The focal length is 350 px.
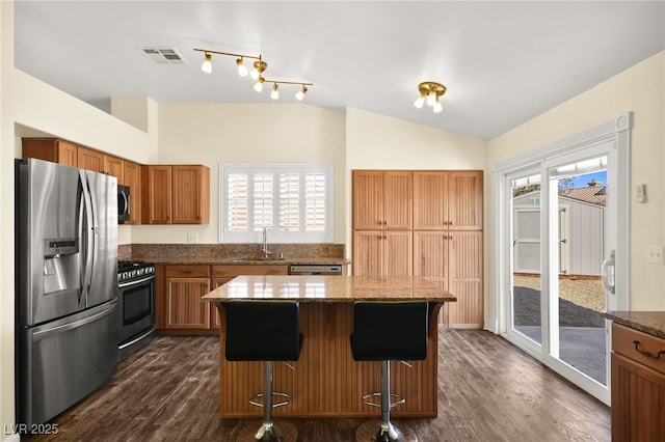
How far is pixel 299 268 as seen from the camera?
4.14m

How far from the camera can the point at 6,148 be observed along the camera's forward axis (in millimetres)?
2039

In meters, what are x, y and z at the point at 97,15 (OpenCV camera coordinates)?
(-1.89, -1.65, 2.77)

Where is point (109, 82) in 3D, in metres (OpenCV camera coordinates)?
(-2.61, -1.63, 4.05)

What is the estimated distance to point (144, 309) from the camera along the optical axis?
3.87 meters

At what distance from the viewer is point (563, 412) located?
2.48 metres

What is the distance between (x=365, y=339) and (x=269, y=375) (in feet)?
2.08

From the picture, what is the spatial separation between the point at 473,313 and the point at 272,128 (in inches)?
143

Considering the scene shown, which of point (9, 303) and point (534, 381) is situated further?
point (534, 381)

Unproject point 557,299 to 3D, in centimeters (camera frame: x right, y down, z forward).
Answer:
(213, 74, 328)

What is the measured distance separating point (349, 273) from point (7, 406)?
3.21 metres

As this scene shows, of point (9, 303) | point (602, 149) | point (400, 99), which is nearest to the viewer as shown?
point (9, 303)

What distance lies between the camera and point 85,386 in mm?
2596

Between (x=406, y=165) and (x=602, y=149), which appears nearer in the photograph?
(x=602, y=149)

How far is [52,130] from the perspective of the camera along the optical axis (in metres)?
3.04

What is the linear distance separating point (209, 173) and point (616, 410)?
4611 millimetres

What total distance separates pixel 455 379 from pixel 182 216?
3657mm

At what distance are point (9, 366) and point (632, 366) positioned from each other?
337 cm

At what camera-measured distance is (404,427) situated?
90.8 inches

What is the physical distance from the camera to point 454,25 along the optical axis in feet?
7.63

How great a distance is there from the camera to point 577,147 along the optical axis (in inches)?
112

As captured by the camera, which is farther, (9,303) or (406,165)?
(406,165)

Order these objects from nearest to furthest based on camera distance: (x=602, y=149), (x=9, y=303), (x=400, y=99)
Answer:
(x=9, y=303)
(x=602, y=149)
(x=400, y=99)
